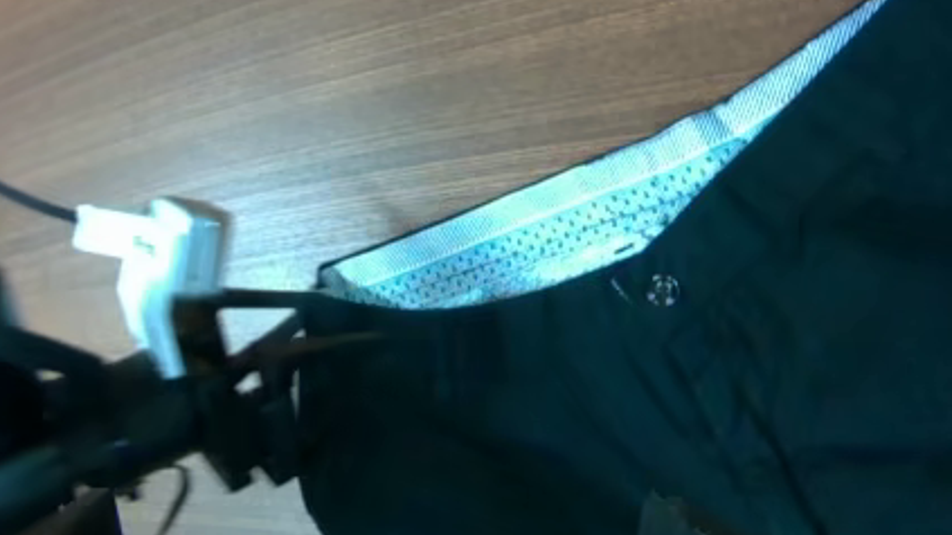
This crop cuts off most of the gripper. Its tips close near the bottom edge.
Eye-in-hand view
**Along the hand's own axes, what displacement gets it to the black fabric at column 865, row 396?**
right by 0.197 metres / down by 0.108 metres / forward by 0.184 metres

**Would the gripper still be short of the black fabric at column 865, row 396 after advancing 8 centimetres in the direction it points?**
yes

